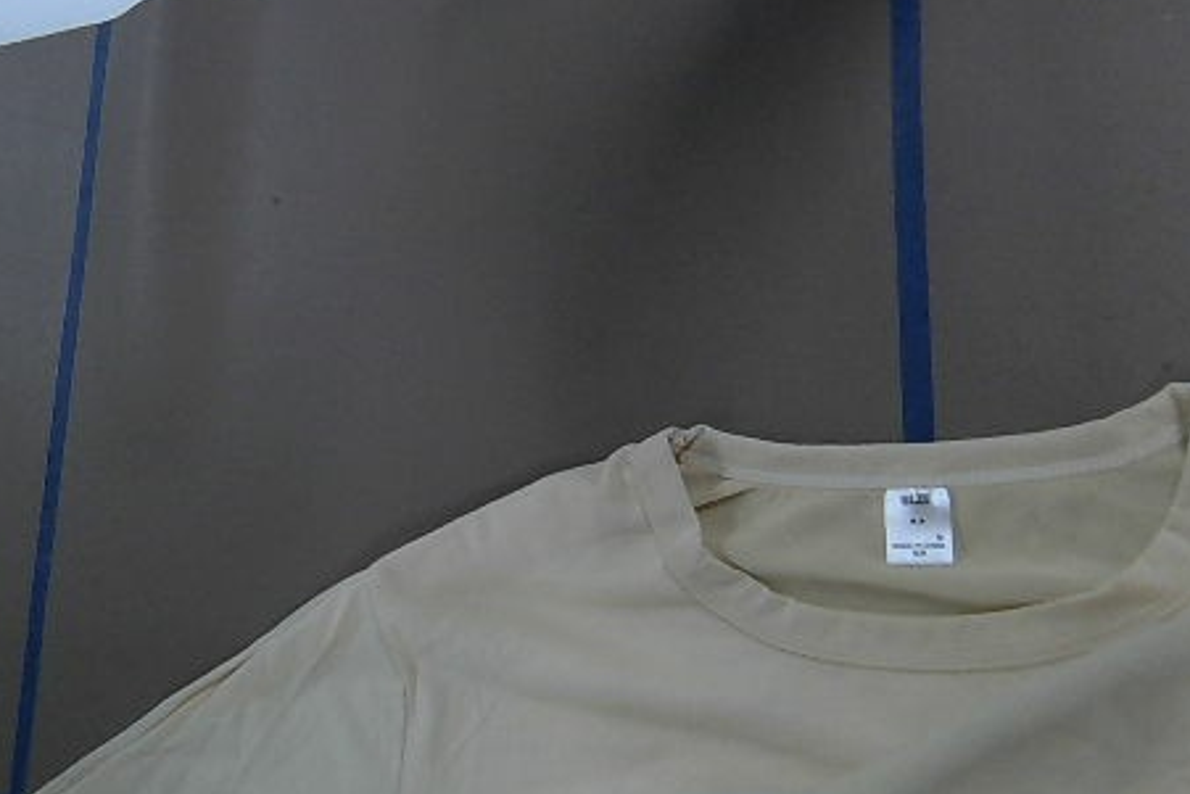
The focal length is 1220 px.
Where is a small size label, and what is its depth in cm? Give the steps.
Pixel: (916, 510)
Opposite edges: (919, 486), (919, 563)
Apparent size = 563 − 486 = 77 px
Physical size ≈ 2.6 cm
Depth = focal length × physical size ÷ apparent size = 1220 × 2.6 ÷ 77 = 41.2 cm
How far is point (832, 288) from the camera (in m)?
0.441
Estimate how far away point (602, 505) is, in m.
0.461
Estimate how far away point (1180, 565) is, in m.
0.371
